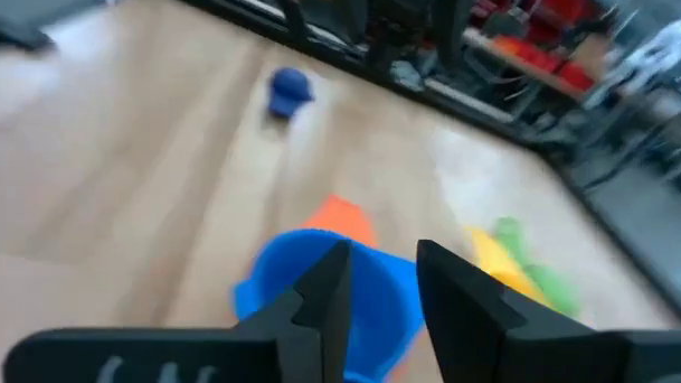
[request] Pixel (456,221) and pixel (255,55): which one is nearer to the camera?
[reply] Pixel (456,221).
[request] Pixel (313,81) vs pixel (414,176), which is nearer the lens?
[reply] Pixel (414,176).
[request] Tell me which of pixel (20,320) and pixel (545,69) is more distant from the lens.
[reply] Pixel (545,69).
[request] Is the camera more than 0.083 metres away from pixel (436,5)?
[reply] Yep.
[request] Give me the direct distance from pixel (545,69) to pixel (414,176). Give it in m. A rough figure will do.
[reply] 3.37 metres.
[request] Could you work out the distance between pixel (456,221) and pixel (313,81) in m? A rough figure will do.
[reply] 0.27 metres.
